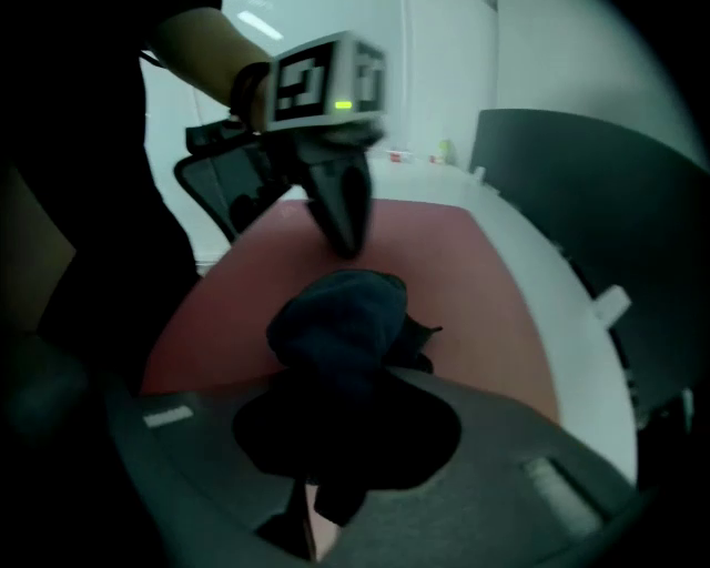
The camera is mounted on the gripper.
closer: point (x=213, y=324) or point (x=393, y=171) = point (x=213, y=324)
estimated depth of point (x=456, y=227) (cm) = 23.3
farther of point (x=317, y=265) and point (x=373, y=341) = point (x=317, y=265)
camera range to point (x=479, y=383) (cm) = 9.2
distance from camera to point (x=449, y=363) (cm) = 10.6
